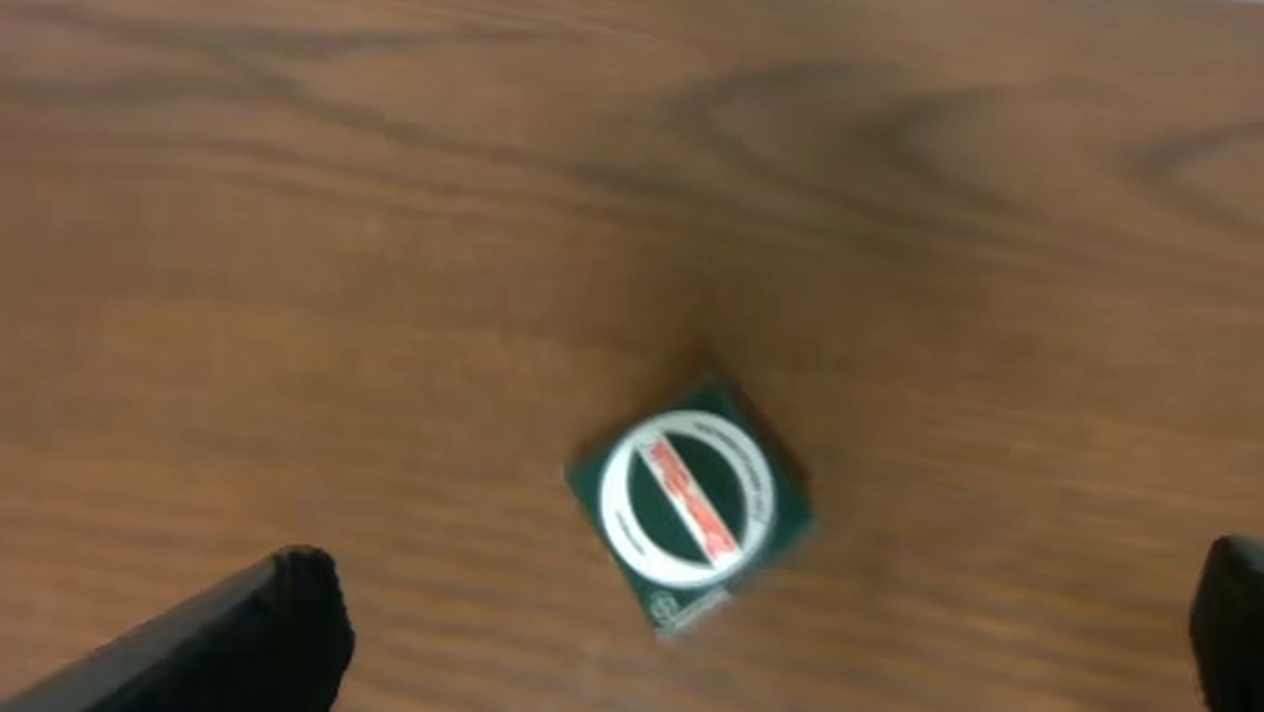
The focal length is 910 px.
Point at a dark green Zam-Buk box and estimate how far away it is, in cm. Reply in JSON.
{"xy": [690, 492], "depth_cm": 29.6}
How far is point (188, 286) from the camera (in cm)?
35.2
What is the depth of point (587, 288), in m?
0.356
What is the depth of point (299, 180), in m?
0.373
